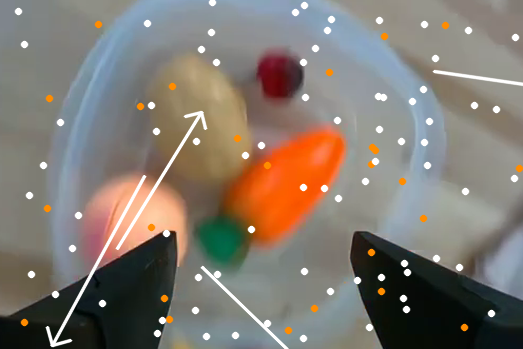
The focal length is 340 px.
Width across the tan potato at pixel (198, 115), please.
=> It measures about 4.5 centimetres.
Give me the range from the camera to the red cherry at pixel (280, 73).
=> The depth is 15.9 centimetres.
